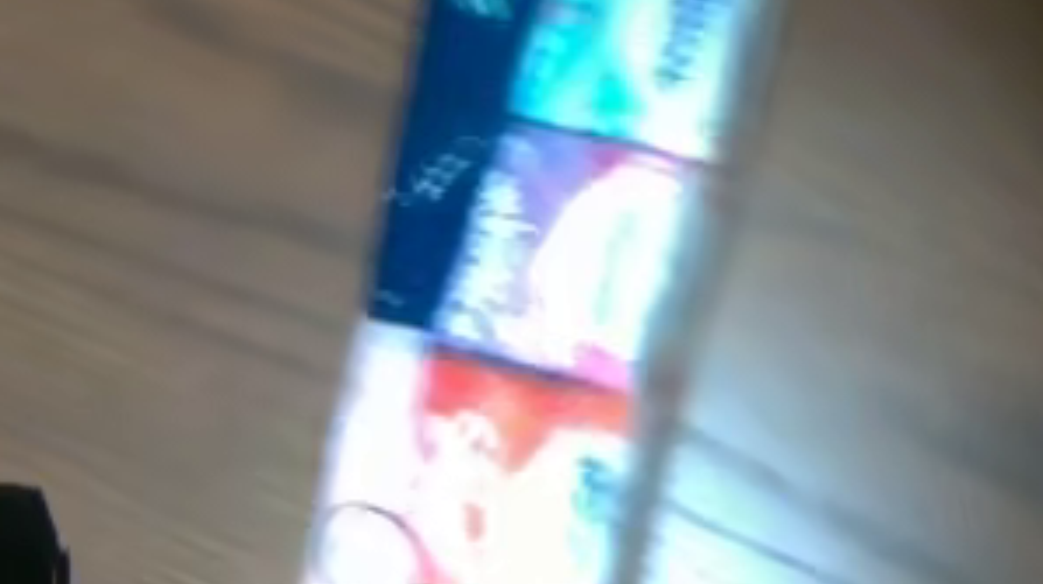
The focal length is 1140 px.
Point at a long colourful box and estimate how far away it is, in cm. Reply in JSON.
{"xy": [596, 26], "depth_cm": 24.5}
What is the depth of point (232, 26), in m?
0.319
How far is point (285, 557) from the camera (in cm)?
32.3
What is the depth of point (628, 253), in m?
0.246
